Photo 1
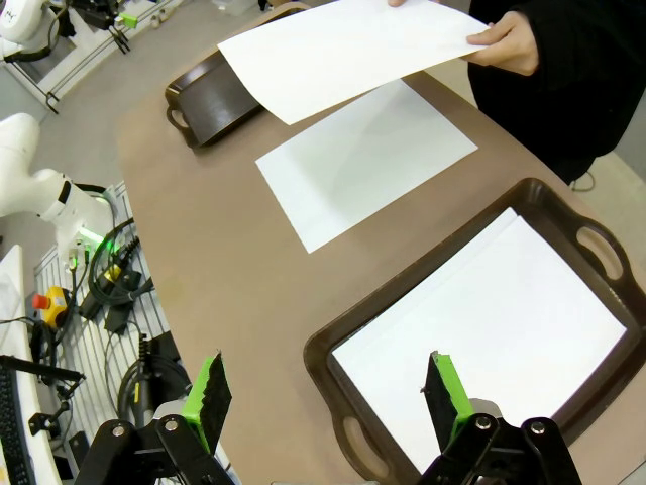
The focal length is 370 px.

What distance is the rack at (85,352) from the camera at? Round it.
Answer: approximately 29 inches
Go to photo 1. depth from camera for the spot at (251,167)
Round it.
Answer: approximately 24 inches
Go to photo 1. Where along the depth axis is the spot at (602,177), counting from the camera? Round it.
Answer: approximately 46 inches
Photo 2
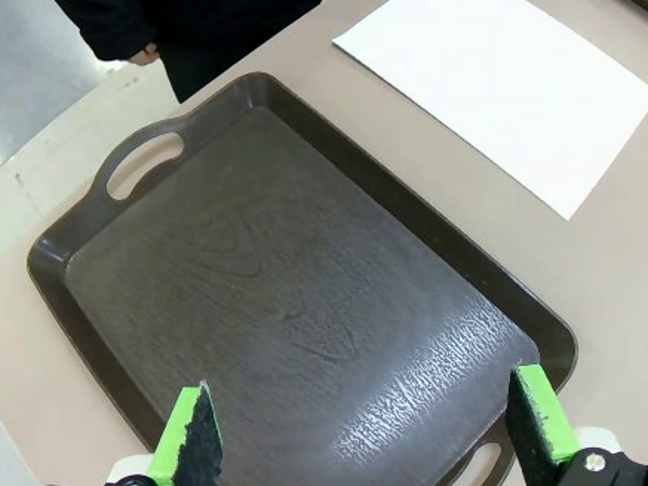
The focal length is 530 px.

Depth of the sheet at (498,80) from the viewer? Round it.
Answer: approximately 19 inches
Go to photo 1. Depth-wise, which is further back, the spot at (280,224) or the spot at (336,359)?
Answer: the spot at (280,224)
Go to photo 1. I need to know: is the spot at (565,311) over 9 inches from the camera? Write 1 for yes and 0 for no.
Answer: 1
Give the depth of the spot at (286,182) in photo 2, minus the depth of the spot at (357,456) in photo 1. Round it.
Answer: 3 inches
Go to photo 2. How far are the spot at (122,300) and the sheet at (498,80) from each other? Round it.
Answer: approximately 16 inches
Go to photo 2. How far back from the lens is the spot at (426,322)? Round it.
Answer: approximately 15 inches
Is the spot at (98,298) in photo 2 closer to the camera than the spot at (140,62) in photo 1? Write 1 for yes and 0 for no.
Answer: 1
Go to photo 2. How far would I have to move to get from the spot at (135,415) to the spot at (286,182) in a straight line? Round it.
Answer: approximately 9 inches
